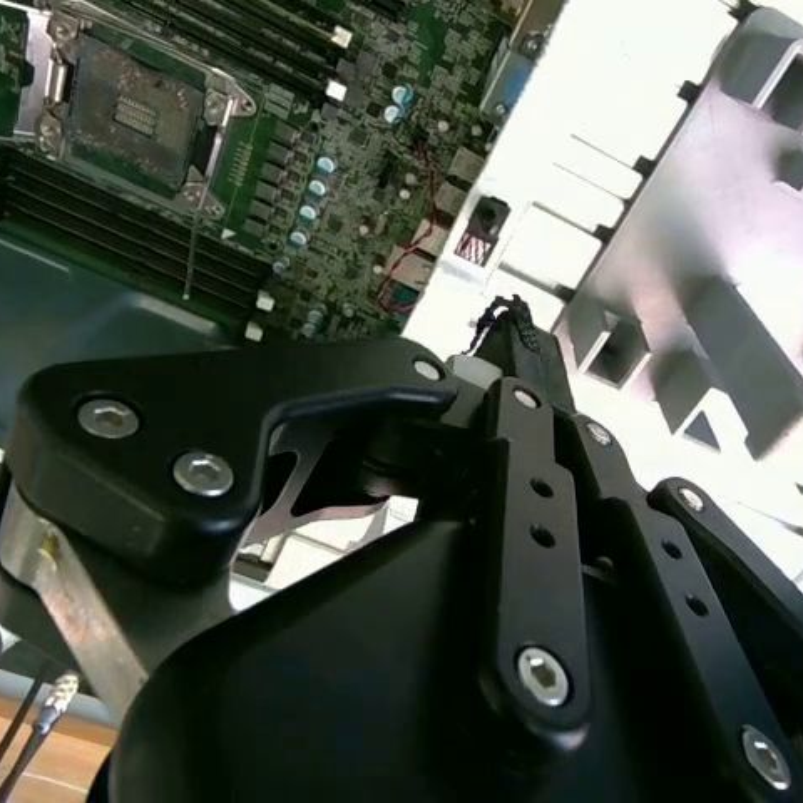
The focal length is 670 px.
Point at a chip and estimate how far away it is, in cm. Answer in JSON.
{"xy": [132, 121], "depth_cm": 31.6}
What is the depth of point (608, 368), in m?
0.365
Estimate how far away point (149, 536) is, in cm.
7.0
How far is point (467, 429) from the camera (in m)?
0.114
